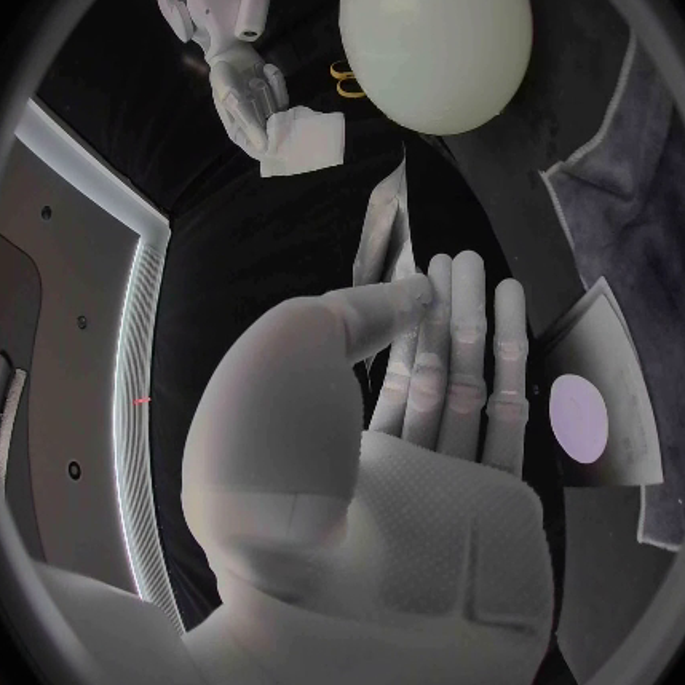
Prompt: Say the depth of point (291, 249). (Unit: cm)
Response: Approx. 77.8 centimetres.

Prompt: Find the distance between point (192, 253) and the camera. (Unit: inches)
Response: Approx. 40.6 inches.

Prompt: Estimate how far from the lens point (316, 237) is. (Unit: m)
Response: Approx. 0.744 metres.

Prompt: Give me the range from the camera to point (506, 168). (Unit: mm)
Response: Approx. 177 millimetres.

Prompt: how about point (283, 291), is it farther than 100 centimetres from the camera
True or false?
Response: False.

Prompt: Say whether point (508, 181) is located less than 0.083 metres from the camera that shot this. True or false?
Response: False.

